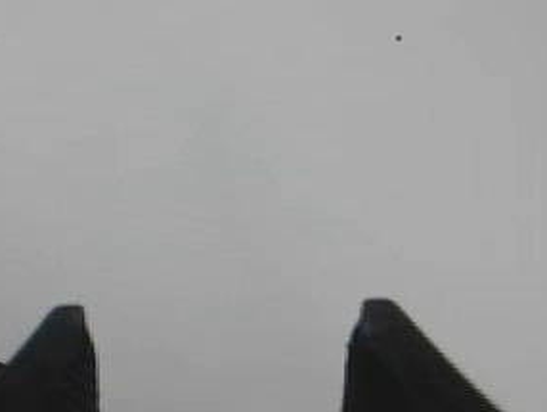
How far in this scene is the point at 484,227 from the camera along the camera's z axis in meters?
0.404

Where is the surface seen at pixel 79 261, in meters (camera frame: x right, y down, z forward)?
(-0.082, 0.023, 0.395)

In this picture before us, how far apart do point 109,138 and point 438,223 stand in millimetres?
146

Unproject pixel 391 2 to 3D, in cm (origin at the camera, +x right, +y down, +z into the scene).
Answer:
(5.3, -9.1, 42.0)

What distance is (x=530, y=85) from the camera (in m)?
0.416

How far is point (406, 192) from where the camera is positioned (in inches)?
15.96

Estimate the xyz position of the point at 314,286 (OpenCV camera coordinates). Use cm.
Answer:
(1.7, 3.3, 39.7)

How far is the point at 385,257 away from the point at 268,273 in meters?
0.049

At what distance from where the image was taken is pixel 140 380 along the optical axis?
38.8 centimetres

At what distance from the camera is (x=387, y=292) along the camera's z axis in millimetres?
398

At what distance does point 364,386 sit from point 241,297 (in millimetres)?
289

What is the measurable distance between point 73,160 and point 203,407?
0.385 ft

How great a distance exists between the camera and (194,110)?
1.341ft

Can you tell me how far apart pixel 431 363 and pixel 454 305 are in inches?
11.89

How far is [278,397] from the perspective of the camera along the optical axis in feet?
1.276

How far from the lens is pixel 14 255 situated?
395mm

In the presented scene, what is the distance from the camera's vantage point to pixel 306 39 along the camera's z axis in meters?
0.416

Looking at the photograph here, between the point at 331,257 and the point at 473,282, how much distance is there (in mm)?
59
